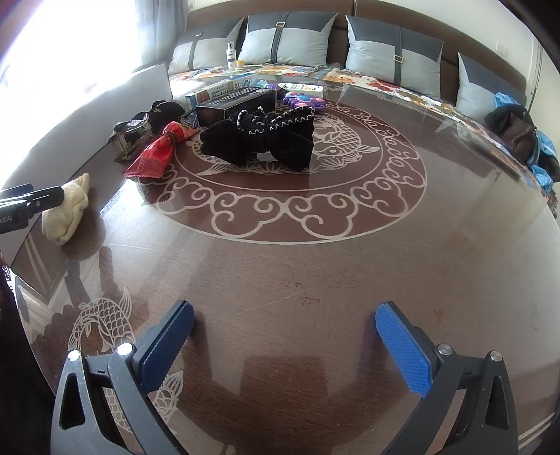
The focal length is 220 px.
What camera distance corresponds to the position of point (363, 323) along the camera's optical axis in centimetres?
10.9

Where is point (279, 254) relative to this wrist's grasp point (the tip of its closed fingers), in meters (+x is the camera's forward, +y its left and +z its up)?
(0.007, 0.004, 0.028)

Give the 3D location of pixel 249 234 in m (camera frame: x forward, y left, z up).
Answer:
(0.146, 0.023, 0.004)

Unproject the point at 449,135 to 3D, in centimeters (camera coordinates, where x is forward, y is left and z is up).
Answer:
(28.7, -32.2, 20.3)

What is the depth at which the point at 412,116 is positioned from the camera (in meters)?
0.32

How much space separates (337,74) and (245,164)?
0.98m

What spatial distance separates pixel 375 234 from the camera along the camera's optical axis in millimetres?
146

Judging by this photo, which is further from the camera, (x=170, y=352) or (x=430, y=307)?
(x=430, y=307)

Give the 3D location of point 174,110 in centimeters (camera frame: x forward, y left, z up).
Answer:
(26.6, 17.3, 20.7)

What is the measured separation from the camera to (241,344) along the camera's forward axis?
10.4cm

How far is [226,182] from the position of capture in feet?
0.58

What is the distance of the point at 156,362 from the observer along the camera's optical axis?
0.07 m

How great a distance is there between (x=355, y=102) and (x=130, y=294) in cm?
42.7

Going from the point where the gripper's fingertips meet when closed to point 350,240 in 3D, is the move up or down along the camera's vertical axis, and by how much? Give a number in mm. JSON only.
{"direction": "up", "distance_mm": 36}

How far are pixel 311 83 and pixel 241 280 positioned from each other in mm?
480

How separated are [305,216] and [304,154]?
5.6 cm

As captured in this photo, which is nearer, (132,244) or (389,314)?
(389,314)

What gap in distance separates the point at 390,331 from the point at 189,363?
106 mm

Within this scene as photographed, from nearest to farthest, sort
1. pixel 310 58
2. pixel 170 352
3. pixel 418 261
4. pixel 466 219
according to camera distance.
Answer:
pixel 170 352
pixel 418 261
pixel 466 219
pixel 310 58

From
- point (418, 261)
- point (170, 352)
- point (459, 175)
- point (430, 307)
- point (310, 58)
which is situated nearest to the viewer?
point (170, 352)

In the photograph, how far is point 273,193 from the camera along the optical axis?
6.65 inches

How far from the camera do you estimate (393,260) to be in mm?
133

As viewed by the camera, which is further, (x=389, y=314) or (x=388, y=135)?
(x=388, y=135)

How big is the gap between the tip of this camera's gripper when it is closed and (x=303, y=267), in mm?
23

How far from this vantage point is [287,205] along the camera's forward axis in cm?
16.2

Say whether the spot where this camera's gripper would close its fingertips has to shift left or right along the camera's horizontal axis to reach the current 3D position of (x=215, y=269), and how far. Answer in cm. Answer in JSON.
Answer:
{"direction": "left", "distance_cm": 4.4}

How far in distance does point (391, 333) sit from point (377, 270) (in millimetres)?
49
